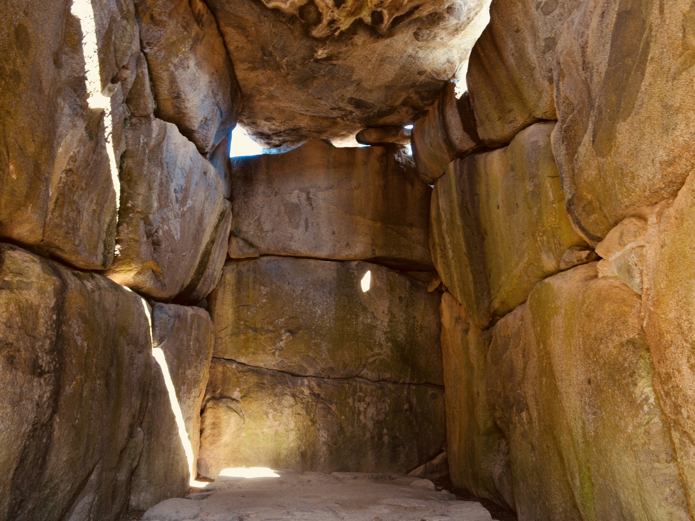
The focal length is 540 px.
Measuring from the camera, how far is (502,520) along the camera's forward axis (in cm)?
449

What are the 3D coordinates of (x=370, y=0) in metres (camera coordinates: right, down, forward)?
(0.22, -2.47, 5.11)

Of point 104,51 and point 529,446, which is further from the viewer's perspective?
point 529,446

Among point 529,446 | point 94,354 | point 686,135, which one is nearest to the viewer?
point 686,135

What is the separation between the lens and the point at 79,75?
131 inches

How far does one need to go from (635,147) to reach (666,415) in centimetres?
138

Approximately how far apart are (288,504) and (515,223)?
3.11m

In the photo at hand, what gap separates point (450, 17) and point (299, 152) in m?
2.66

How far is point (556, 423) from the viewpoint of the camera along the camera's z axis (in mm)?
3793

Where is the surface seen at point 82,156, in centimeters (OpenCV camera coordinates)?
(-165, -65, 338)

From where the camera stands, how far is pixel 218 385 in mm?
6183

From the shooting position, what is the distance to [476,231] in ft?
18.4

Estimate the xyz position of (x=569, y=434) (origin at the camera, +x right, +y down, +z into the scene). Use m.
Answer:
(1.48, 1.16, 3.56)

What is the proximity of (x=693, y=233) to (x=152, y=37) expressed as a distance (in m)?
4.13

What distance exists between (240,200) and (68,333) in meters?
3.98

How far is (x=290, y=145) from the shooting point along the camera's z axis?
7679mm

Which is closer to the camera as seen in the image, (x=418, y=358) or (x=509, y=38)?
(x=509, y=38)

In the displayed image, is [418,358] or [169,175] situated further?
[418,358]

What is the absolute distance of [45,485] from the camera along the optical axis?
2963mm

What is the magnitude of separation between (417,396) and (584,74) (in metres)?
4.33

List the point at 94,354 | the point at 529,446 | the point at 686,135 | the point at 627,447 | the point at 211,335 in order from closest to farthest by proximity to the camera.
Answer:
1. the point at 686,135
2. the point at 627,447
3. the point at 94,354
4. the point at 529,446
5. the point at 211,335

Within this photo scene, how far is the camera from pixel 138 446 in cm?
411

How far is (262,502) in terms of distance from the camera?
4431mm
